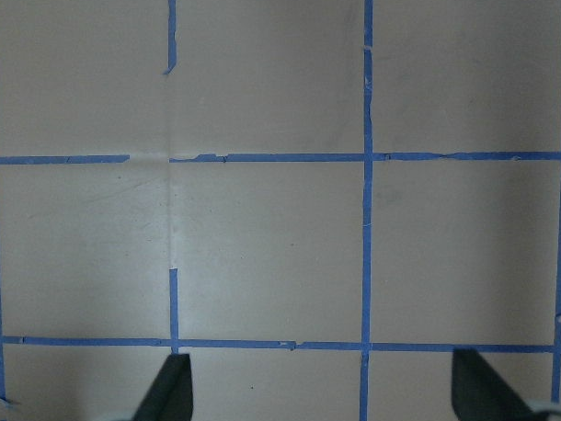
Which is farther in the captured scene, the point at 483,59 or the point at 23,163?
the point at 23,163

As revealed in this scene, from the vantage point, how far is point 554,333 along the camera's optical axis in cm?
52.6

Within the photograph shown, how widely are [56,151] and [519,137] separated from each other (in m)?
0.580

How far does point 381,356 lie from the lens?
0.543m

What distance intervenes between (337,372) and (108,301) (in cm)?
31.1

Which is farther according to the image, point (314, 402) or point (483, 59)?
point (314, 402)

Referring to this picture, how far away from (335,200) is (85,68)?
35.9cm

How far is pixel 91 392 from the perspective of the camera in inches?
22.53

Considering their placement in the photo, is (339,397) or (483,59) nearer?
(483,59)

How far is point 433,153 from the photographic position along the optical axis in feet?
1.714

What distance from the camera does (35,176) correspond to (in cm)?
55.9

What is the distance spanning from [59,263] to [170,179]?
185 mm

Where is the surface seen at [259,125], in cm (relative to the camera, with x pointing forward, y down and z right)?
(53.5, -10.6, -2.6)

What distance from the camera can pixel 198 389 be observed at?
56.2cm

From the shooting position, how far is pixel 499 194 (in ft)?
1.706

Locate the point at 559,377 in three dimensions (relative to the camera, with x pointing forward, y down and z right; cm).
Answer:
(52.9, 21.0, 35.0)

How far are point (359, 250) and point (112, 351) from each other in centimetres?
34.8

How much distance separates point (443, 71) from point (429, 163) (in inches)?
4.42

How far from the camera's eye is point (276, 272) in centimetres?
54.5

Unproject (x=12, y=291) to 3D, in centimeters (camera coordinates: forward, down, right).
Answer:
(57.1, 10.8, -35.5)

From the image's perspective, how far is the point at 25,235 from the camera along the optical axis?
1.853ft
